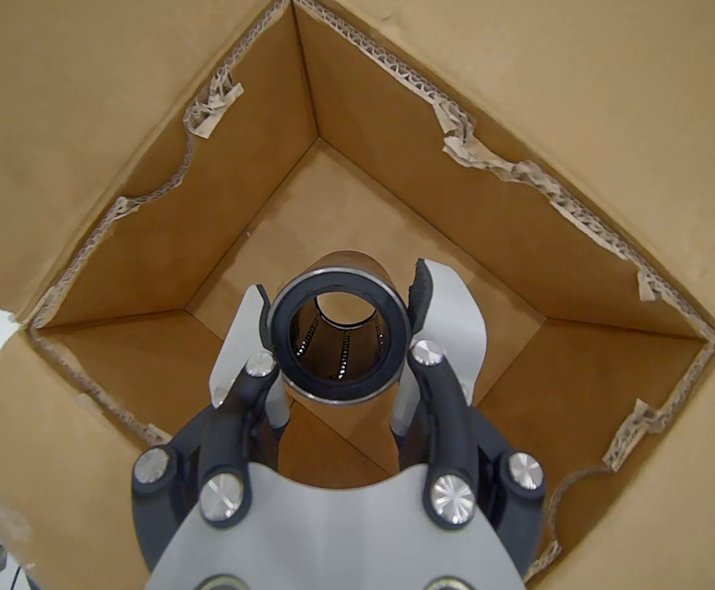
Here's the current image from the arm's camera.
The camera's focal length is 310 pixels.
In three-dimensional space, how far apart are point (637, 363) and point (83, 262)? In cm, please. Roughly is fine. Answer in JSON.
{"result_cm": 32}
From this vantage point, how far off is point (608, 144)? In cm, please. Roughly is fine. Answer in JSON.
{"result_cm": 13}
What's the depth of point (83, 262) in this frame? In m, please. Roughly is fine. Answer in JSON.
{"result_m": 0.15}
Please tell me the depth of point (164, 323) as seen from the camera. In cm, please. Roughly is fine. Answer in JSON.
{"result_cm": 25}
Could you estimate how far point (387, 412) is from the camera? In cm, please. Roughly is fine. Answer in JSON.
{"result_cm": 30}
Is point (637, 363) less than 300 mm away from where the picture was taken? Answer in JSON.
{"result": true}
